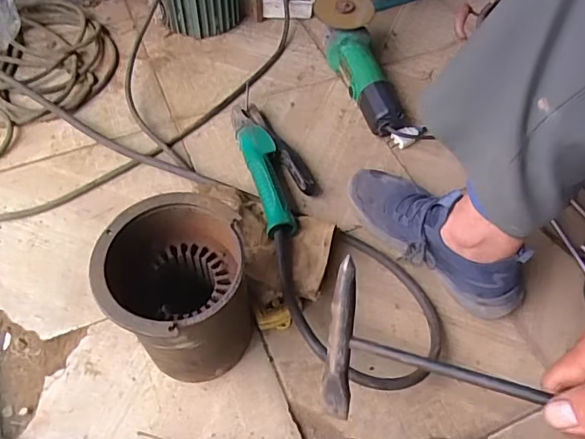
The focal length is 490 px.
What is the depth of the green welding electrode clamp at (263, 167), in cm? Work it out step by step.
Edge pixels: (239, 106), (279, 229)
Real size ≈ 18.8 cm
Apparent size = √((279 − 239)² + (229 − 106)²) = 129 px
Depth = focal length × real size ÷ apparent size = 490 × 18.8 ÷ 129 = 71.4 cm
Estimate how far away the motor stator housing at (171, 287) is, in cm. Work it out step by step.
Edge pixels: (182, 192), (182, 382)
Real size ≈ 20.2 cm
Apparent size = 382 − 192 = 190 px
Depth = focal length × real size ÷ apparent size = 490 × 20.2 ÷ 190 = 52.1 cm
